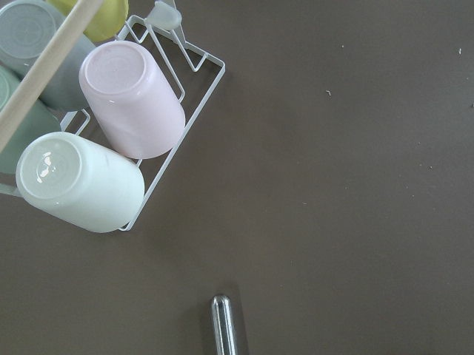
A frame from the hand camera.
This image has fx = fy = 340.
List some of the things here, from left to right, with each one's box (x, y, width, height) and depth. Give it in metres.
1. wooden stick: [0, 0, 103, 152]; 0.235 m
2. green cup: [0, 67, 61, 107]; 0.288 m
3. gray cup: [0, 0, 95, 111]; 0.253 m
4. white cup: [16, 132, 128, 100]; 0.237 m
5. yellow cup: [46, 0, 83, 42]; 0.325 m
6. pink cup: [79, 41, 106, 118]; 0.251 m
7. silver metal rod: [211, 295, 27, 60]; 0.366 m

